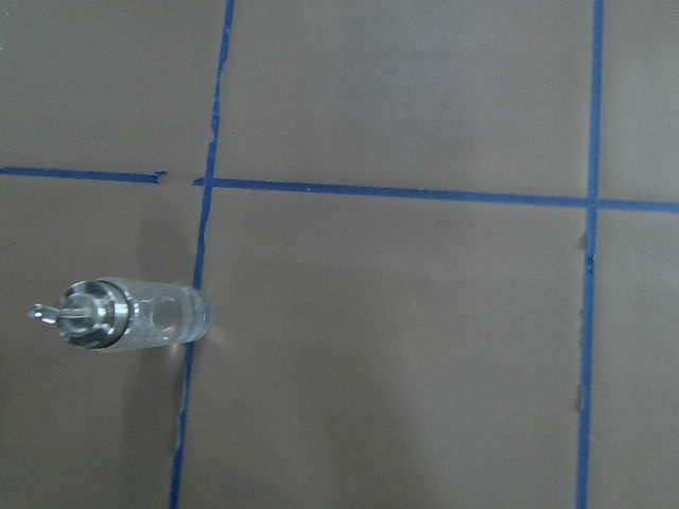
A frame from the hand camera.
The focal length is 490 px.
closer to viewer the spot at pixel x=136, y=45 vs the spot at pixel x=451, y=426 ... spot at pixel x=451, y=426
the spot at pixel x=316, y=347 camera range (inches) ... 20.1
line length the spot at pixel x=320, y=260 to the spot at pixel x=232, y=104 (inches) ... 8.0
